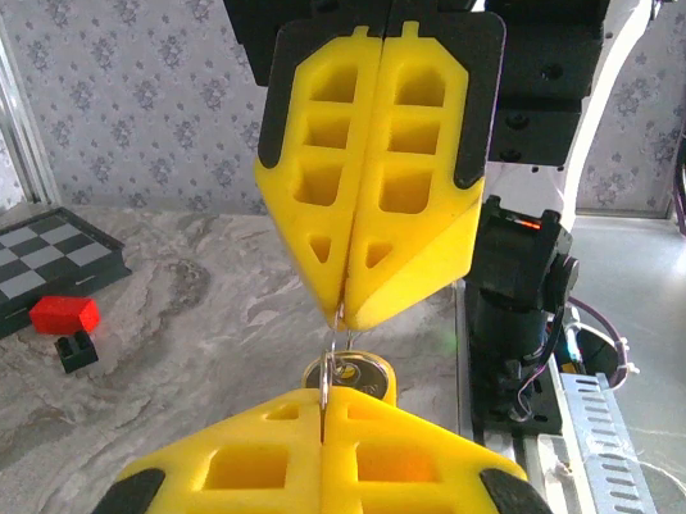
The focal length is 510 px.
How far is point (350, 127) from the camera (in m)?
0.109
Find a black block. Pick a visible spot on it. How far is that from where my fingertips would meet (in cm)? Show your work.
Where the fingertips would meet: at (319, 419), depth ≈ 9.3 cm
Black block: at (78, 351), depth ≈ 48.8 cm
Ahead = object depth − fingertip depth = 48.8 − 9.3 = 39.5 cm
Right of the fingertips ≈ -22.9 cm
Down from the fingertips ≈ 8.3 cm
Total distance = √(ahead² + right² + down²) = √(39.5² + (-22.9)² + 8.3²) = 46.4 cm
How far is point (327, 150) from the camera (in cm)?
11.0
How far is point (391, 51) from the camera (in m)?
0.111
